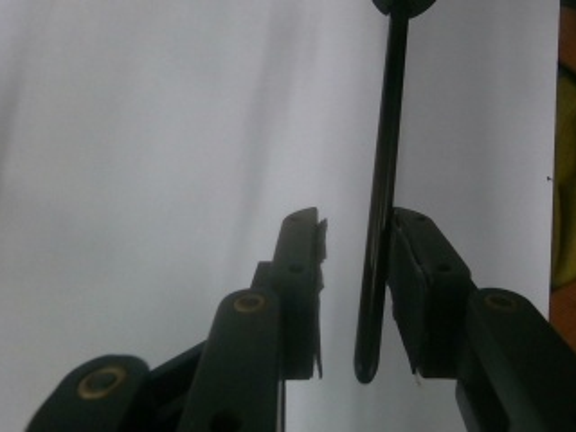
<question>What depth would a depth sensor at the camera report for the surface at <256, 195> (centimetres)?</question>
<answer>17.6 cm.</answer>
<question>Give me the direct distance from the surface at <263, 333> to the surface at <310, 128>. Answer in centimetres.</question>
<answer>13.4 cm.</answer>
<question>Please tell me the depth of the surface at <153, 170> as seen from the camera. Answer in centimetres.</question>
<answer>17.9 cm.</answer>
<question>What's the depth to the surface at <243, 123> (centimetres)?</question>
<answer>18.2 cm.</answer>
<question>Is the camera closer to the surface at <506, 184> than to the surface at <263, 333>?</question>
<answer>No.</answer>
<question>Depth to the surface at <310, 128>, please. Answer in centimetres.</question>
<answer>18.2 cm.</answer>
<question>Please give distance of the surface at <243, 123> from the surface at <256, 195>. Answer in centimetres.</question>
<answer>3.5 cm.</answer>
